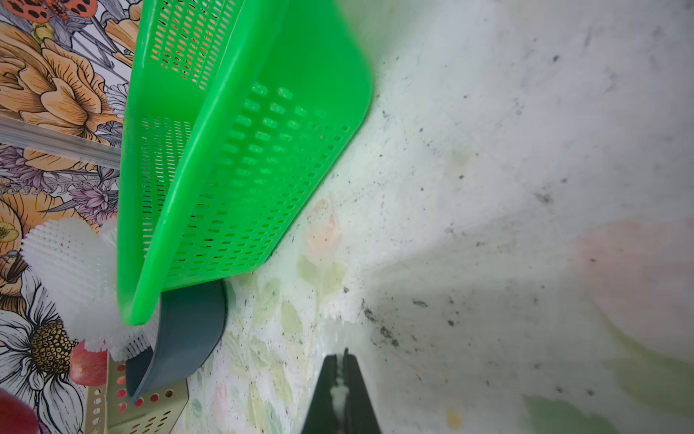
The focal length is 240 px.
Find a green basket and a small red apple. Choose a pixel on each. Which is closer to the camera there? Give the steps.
Green basket: pixel (268, 125), depth: about 11.8 cm
Small red apple: pixel (88, 364), depth: about 29.2 cm
Compare the depths: 11.8 < 29.2
Closer: green basket
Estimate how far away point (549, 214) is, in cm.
9.8
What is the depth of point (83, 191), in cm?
61.9
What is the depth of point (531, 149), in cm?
10.4
